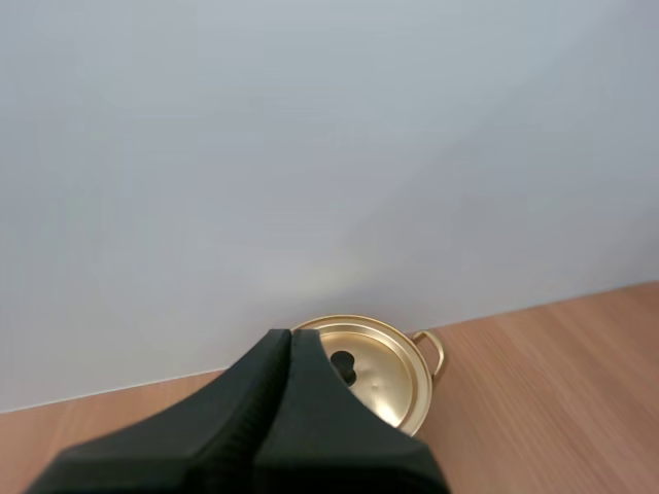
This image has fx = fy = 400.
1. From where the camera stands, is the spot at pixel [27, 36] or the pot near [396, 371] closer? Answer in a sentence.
When the spot at pixel [27, 36] and the pot near [396, 371] are compared by distance to the camera, the closer is the spot at pixel [27, 36].
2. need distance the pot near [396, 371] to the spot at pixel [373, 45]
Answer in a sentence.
The 3D distance between the pot near [396, 371] and the spot at pixel [373, 45] comes to 29.9 centimetres.
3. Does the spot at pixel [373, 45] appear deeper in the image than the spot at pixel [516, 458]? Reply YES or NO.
NO
